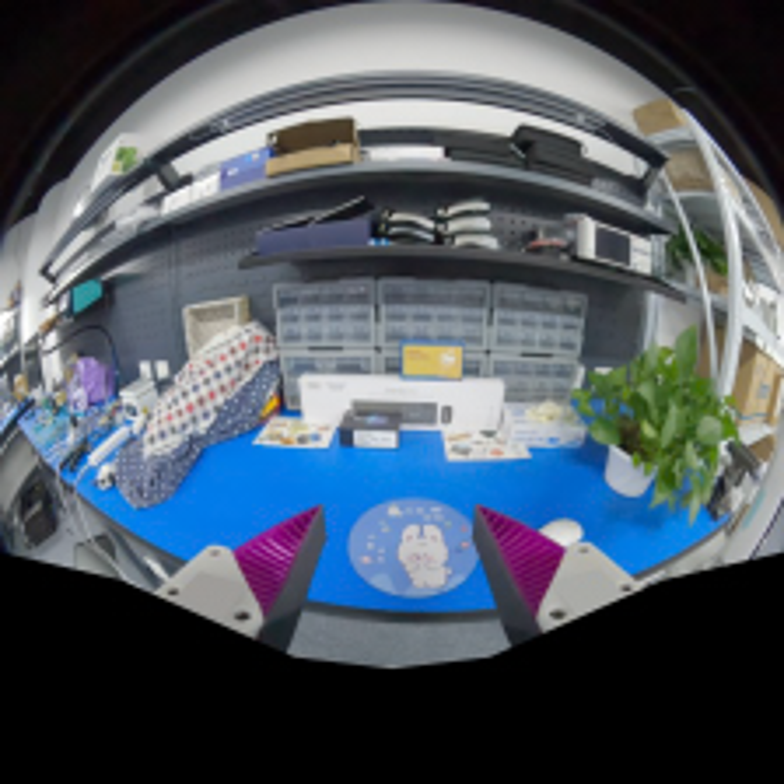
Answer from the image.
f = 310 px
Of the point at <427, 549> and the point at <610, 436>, the point at <427, 549> is lower.
